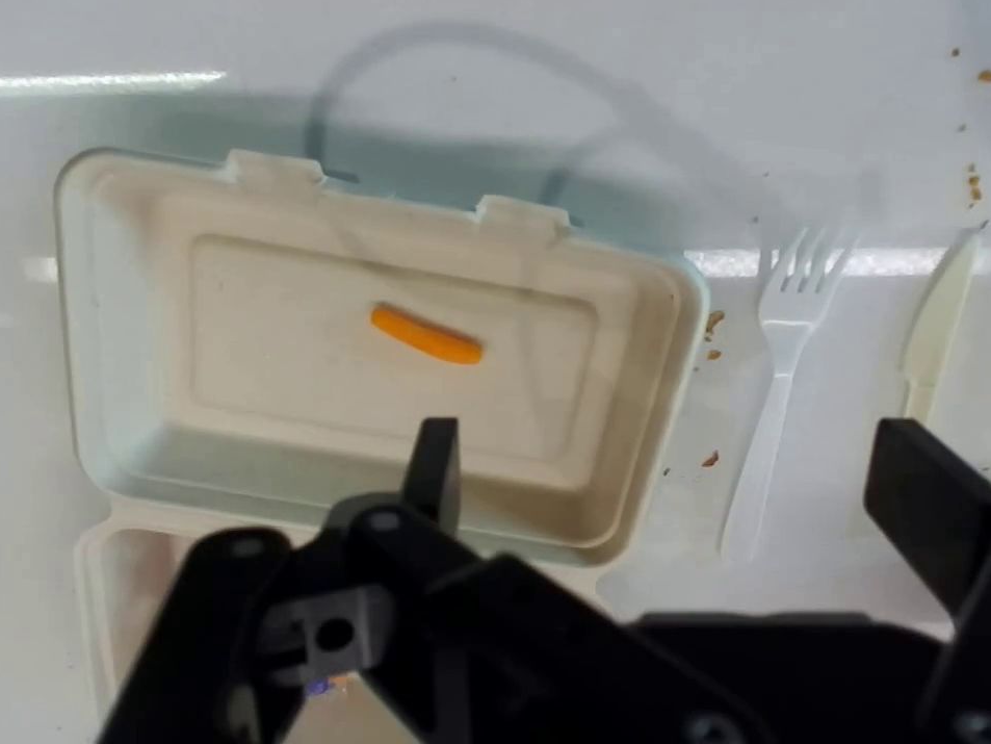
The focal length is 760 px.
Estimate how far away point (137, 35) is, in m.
0.260
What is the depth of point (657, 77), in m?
0.261
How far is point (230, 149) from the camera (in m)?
0.279
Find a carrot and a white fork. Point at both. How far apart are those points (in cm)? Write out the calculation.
Carrot: pixel (450, 347), depth: about 30.8 cm
White fork: pixel (797, 292), depth: about 29.9 cm
Gap in the image plane: about 13.8 cm
Depth gap = 30.8 - 29.9 = 0.9 cm
Distance = sqrt(gap in the image plane^2 + depth gap^2) = sqrt(13.8^2 + 0.9^2) = 13.8 cm
